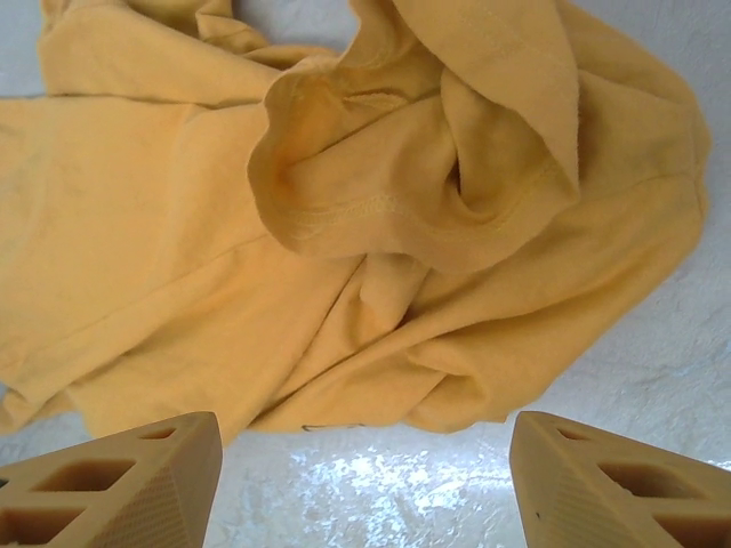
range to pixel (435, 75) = 0.179 metres
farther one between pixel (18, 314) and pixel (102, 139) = pixel (18, 314)
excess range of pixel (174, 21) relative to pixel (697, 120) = 0.096 metres
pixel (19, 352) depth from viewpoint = 0.328 metres
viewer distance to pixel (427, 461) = 0.221 metres
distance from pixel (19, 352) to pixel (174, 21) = 0.260 metres
